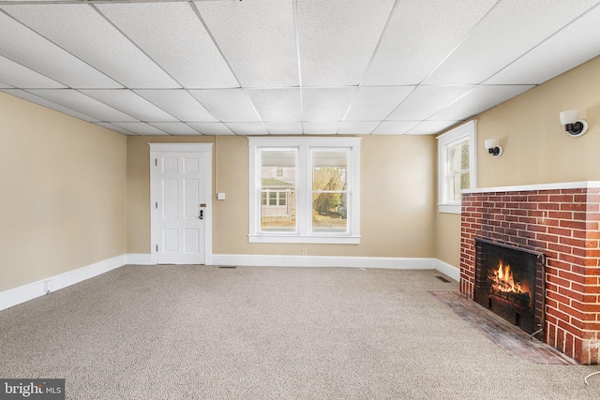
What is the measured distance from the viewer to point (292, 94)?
287 centimetres

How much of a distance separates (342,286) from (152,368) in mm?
2505

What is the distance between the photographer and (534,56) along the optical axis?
2092 mm

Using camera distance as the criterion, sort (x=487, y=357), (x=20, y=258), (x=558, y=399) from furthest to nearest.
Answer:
(x=20, y=258) > (x=487, y=357) > (x=558, y=399)

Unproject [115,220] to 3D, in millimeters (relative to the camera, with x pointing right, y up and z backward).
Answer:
(-3322, -372, -4641)

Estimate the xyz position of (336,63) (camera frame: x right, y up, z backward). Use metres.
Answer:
(0.31, 1.17, -2.21)

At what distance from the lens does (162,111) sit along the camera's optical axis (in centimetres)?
348

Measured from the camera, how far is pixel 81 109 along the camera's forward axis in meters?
3.39

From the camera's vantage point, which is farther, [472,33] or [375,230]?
[375,230]

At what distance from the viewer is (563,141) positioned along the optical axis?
2.41m

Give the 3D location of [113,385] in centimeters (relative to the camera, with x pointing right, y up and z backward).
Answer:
(-126, -126, -174)

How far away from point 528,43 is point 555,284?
76.8 inches

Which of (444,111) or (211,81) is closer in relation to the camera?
(211,81)

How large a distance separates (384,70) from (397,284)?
293 cm

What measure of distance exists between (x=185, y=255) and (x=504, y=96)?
541cm

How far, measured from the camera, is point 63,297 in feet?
10.7

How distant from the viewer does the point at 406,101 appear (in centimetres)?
308

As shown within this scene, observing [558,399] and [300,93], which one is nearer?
[558,399]

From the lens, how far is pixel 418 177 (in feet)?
15.4

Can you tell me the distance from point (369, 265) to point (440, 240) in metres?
1.30

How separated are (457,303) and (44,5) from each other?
4.50 metres

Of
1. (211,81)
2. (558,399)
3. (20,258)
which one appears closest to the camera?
(558,399)

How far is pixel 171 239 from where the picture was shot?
490cm
